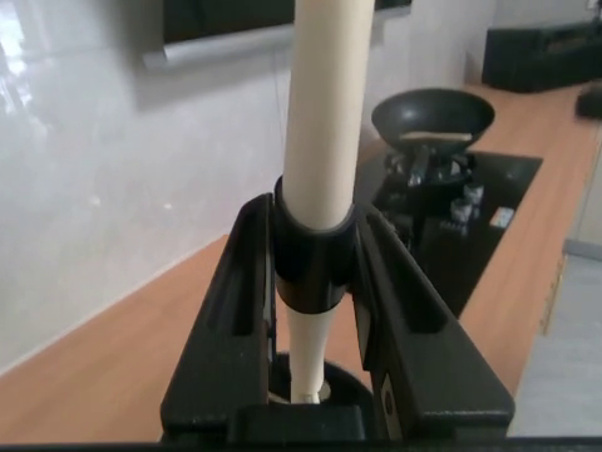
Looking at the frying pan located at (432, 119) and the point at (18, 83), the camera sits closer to the point at (18, 83).
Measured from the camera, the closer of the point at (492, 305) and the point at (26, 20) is the point at (26, 20).
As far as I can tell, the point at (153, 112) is 695 mm from the camera.
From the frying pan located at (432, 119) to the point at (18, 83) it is 982 mm.
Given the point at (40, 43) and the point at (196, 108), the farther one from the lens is the point at (196, 108).
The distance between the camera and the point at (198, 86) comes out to 761 mm.
